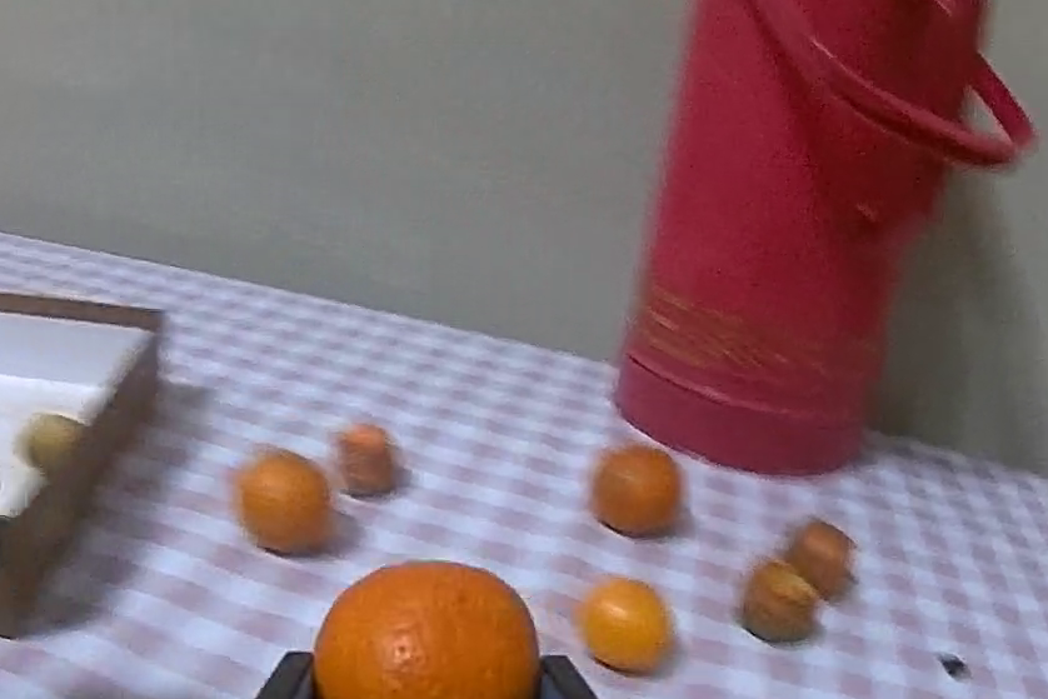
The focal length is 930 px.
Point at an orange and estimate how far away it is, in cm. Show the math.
Pixel: (425, 659)
Opposite edges: (314, 665), (538, 665)
Size in pixels = 538 - 314 = 224 px
True size ≈ 3.3 cm
Distance = focal length × true size / size in pixels = 930 × 3.3 / 224 = 13.7 cm
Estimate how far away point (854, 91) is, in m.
0.349
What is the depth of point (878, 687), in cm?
31.6
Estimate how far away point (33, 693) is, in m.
0.259
